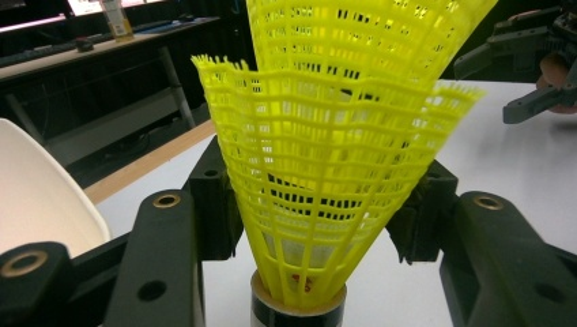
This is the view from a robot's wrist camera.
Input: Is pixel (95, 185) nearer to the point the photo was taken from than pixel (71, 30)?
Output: yes
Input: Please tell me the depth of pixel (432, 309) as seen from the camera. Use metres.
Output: 0.199m
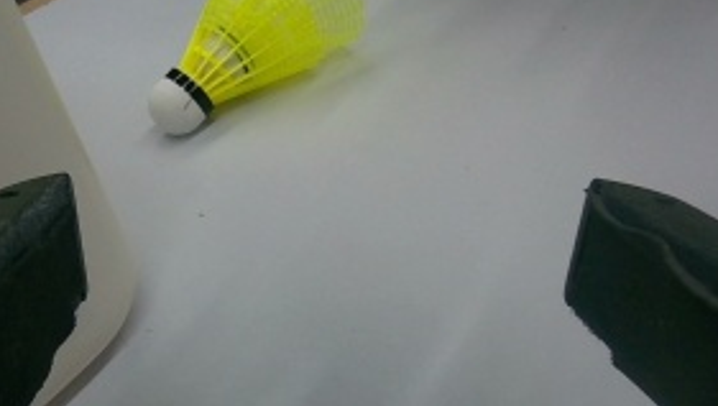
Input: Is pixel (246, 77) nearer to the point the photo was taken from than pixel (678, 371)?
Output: no
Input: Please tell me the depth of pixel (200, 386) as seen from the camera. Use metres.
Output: 0.155m
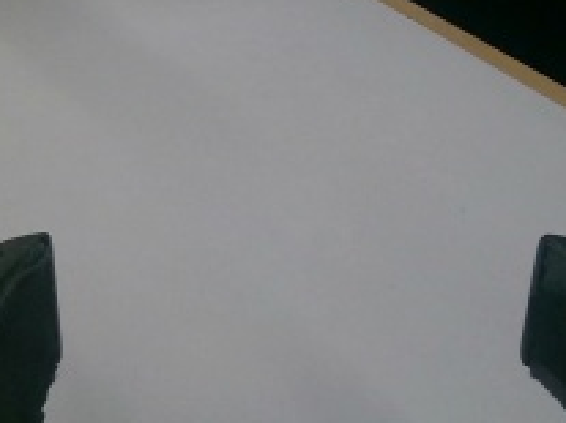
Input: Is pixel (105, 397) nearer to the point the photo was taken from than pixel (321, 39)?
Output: yes
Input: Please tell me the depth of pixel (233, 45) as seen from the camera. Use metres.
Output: 0.337m
